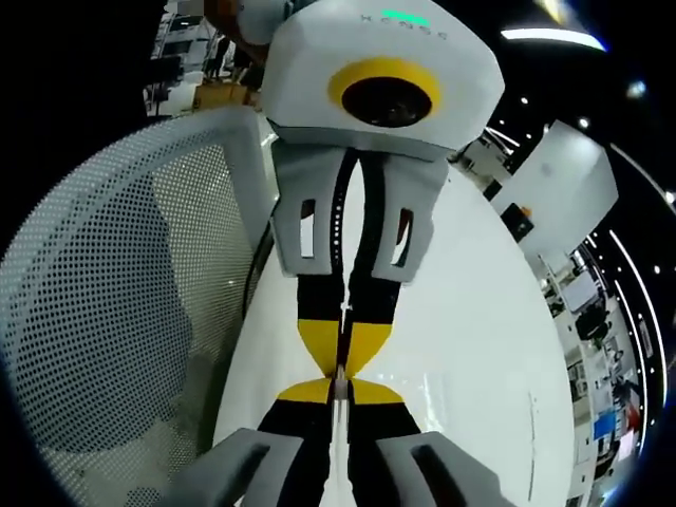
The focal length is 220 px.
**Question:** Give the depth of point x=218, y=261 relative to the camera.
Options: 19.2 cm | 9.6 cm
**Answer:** 19.2 cm

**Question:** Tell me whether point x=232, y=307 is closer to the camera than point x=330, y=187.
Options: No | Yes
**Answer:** No

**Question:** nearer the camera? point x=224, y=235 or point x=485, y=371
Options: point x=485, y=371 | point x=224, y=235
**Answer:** point x=224, y=235

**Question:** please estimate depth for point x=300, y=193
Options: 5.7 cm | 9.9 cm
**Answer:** 9.9 cm

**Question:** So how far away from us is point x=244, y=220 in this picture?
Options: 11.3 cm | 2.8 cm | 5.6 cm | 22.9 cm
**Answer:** 22.9 cm

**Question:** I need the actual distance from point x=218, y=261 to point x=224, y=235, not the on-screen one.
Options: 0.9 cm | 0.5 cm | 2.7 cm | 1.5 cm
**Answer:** 2.7 cm

